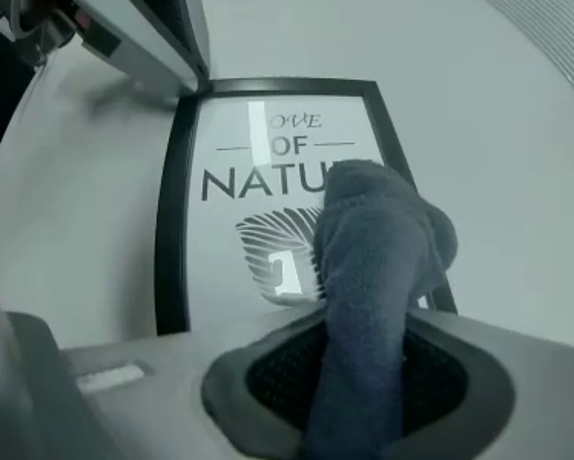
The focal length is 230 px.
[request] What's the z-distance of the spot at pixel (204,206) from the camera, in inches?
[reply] 5.3
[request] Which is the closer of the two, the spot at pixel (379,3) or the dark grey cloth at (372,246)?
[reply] dark grey cloth at (372,246)
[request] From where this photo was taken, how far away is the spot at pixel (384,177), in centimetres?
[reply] 10.6
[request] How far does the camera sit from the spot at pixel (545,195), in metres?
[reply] 0.138
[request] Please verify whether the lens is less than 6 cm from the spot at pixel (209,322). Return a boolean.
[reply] false
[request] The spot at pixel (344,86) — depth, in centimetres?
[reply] 15.9
